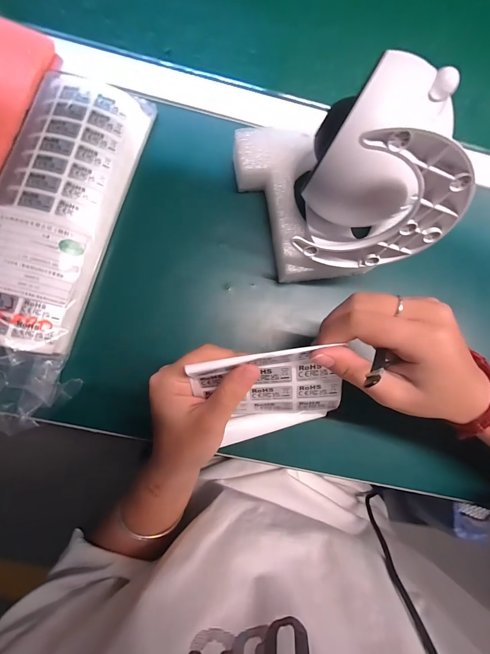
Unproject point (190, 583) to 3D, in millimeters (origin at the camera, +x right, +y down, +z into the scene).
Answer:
(-39, 185, 208)

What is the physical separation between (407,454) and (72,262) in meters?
0.386

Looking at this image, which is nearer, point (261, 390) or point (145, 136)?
point (261, 390)

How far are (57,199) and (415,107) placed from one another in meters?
0.299

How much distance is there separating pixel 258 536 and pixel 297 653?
0.084 metres

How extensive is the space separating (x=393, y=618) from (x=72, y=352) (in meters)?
0.322

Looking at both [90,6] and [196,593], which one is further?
[90,6]

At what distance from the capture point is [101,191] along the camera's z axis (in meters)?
0.276

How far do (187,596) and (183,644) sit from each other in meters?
0.024

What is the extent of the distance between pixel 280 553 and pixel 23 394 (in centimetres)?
26.3

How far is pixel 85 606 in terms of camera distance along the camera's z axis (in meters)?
0.221

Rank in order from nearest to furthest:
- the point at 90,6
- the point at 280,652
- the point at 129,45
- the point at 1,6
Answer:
1. the point at 280,652
2. the point at 1,6
3. the point at 90,6
4. the point at 129,45

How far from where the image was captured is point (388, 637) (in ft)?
0.570

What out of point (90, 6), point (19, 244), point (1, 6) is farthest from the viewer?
point (90, 6)

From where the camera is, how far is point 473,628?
184 millimetres

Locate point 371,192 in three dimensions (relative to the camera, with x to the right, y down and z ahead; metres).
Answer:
(0.093, -0.099, 0.205)

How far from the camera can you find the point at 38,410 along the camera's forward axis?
264 mm

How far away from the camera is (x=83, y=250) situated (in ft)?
0.877

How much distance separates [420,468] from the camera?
0.956 ft

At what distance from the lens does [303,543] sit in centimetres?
24.1

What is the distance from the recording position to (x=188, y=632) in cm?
18.3

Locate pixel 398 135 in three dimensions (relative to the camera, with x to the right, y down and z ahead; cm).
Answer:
(8.4, -10.5, 15.2)

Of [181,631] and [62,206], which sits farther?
[62,206]
